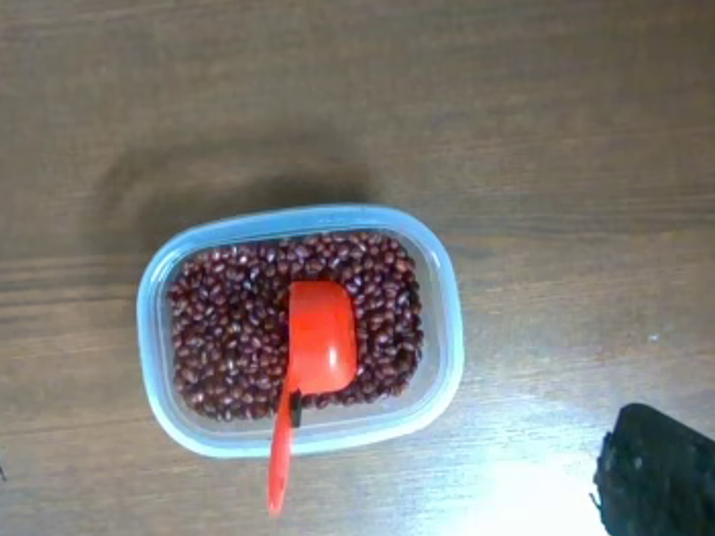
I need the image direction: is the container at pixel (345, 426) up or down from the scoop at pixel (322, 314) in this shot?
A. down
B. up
A
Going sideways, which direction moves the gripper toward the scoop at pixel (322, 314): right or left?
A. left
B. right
B
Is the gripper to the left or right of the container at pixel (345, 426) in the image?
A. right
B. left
B
